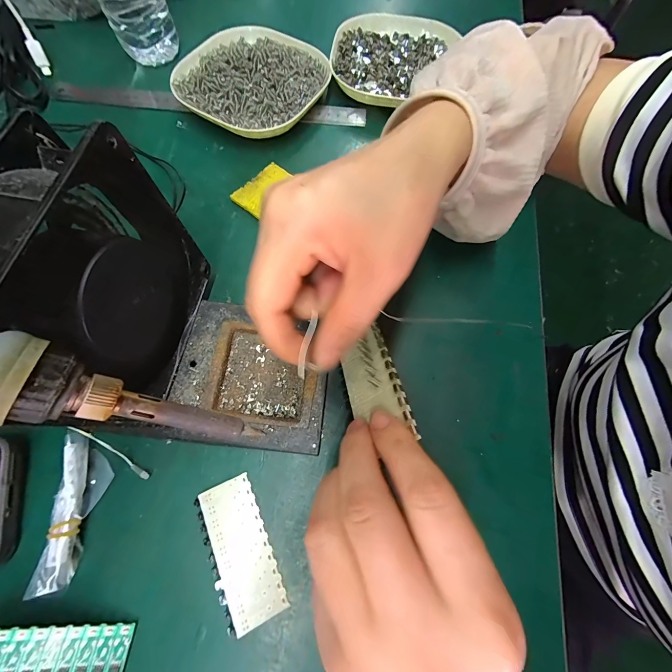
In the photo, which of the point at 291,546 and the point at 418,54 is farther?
the point at 418,54

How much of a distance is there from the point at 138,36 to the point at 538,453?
1.745 feet

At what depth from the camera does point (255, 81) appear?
0.298m

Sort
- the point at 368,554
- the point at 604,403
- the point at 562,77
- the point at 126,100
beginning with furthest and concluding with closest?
the point at 126,100
the point at 604,403
the point at 562,77
the point at 368,554

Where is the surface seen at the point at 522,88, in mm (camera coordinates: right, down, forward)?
(109, -144, 171)

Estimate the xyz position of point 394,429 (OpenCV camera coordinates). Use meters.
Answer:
(0.026, 0.043, 0.135)

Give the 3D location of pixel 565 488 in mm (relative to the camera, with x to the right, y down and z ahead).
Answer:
(240, 160, 309)

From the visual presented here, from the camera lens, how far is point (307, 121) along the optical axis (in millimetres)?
303

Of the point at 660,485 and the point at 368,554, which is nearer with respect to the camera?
the point at 368,554

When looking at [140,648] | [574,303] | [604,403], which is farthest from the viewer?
[574,303]

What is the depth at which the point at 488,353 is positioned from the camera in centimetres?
23.4

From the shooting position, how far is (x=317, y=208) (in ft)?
0.377

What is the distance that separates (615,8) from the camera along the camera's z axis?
0.716 meters

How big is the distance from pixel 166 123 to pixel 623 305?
4.891ft

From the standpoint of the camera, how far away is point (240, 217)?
26.5cm

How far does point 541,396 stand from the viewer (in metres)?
0.219

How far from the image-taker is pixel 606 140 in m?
0.200

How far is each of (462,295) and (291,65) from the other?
29.0cm

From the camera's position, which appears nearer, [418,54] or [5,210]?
[5,210]

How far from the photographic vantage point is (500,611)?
0.092 m

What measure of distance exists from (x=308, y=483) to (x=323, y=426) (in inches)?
1.50

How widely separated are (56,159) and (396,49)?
361 millimetres

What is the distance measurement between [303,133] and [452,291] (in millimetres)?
221
